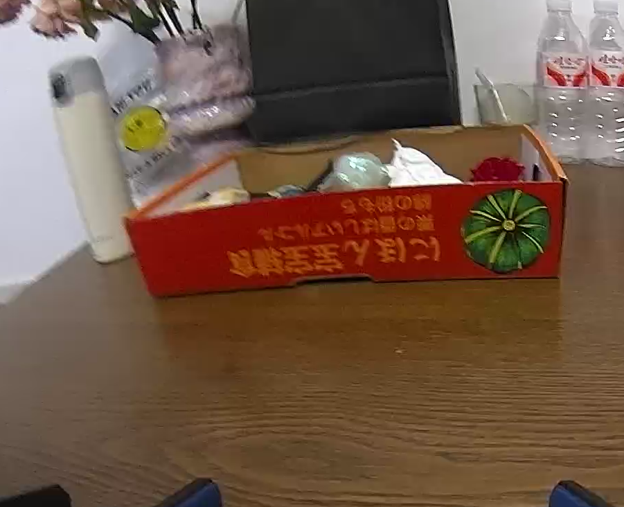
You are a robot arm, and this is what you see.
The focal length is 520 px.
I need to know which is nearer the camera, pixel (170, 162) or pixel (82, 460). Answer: Pixel (82, 460)
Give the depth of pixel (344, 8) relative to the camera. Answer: About 588 millimetres
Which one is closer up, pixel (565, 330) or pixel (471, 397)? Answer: Pixel (471, 397)
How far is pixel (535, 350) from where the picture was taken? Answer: About 256 millimetres
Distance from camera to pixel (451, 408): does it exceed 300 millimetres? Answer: No
